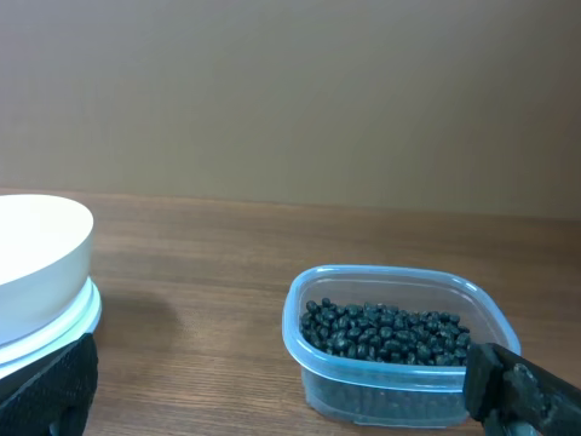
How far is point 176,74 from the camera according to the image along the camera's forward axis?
0.558 meters

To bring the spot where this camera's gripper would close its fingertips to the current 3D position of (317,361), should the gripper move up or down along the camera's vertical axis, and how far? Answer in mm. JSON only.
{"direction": "down", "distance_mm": 55}

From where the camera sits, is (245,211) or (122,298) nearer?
(122,298)

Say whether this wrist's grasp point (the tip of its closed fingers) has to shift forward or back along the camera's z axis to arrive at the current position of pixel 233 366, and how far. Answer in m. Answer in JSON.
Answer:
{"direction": "forward", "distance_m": 0.234}

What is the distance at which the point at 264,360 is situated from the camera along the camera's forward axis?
338mm

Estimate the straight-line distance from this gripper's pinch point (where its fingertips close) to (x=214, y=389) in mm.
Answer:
243

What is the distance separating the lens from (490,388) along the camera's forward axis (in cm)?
8.8

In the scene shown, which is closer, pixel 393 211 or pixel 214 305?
pixel 214 305

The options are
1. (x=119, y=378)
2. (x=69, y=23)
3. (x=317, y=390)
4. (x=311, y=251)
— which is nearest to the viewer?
(x=317, y=390)

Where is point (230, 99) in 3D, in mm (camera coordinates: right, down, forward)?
(-87, -172, 571)

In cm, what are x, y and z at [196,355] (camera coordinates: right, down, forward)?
(-8.1, 11.9, 33.9)

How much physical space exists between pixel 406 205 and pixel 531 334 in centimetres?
28.7

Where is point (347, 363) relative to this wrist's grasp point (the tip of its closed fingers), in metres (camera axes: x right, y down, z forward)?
(0.036, 0.055, 0.147)

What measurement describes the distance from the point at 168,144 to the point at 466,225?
0.468 metres

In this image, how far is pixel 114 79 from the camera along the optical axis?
566 mm

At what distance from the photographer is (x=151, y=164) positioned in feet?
2.037

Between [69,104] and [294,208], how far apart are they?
0.375 meters

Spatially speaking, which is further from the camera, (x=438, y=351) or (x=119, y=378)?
(x=119, y=378)

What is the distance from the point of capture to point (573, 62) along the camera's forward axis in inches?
20.62

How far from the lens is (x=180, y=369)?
0.323 m

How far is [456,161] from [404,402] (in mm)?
432

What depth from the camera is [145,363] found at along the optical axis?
32.8 centimetres

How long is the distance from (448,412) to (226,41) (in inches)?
19.72

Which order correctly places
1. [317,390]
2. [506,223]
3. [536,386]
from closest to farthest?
[536,386] → [317,390] → [506,223]

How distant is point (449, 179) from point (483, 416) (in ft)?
1.847

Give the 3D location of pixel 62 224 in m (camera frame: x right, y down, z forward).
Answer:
(-0.216, 0.006, 0.368)

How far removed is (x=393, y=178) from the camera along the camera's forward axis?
24.02 inches
